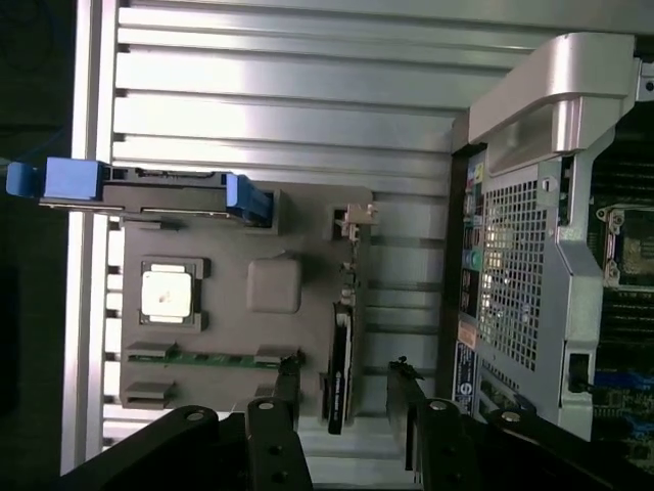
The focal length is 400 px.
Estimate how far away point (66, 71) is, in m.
1.22
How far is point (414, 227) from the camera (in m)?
0.36
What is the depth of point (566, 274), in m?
0.20
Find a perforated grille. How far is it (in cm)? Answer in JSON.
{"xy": [514, 235], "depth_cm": 26.2}
